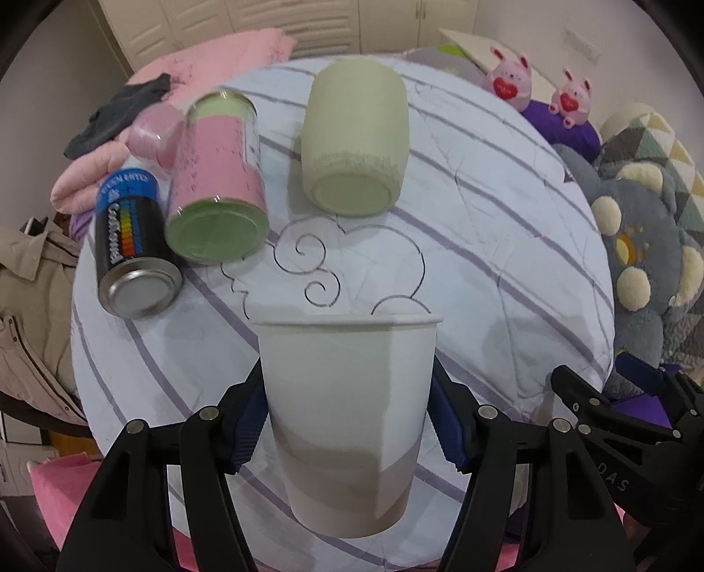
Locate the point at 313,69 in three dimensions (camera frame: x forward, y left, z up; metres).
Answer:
(0.263, 0.042, 0.283)

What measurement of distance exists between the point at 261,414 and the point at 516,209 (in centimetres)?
21.5

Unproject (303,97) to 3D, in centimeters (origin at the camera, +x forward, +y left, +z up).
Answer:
(23.7, 4.6, 20.7)

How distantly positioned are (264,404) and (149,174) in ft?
0.688

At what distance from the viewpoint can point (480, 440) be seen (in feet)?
0.215

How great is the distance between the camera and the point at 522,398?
0.131 metres

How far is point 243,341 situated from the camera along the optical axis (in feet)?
0.505

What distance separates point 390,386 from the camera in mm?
76

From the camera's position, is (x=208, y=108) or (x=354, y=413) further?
(x=208, y=108)

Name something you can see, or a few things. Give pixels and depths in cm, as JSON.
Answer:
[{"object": "white paper cup", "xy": [348, 409], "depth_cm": 7.5}, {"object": "striped white quilt", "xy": [484, 229], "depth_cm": 17.1}, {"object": "green roll", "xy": [354, 145], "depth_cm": 13.2}, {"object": "pink-labelled jar", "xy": [216, 185], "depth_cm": 12.5}]

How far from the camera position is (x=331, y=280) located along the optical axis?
16.5 centimetres

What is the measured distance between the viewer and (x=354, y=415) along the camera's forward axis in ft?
0.246

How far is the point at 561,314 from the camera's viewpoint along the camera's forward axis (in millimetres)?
145

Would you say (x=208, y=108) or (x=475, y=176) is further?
(x=475, y=176)

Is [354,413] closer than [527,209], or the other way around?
[354,413]

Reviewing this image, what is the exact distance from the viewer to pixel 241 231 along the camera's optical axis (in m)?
0.149

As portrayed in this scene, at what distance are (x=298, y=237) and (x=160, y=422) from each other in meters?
0.161

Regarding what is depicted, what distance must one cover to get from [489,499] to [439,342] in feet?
0.359
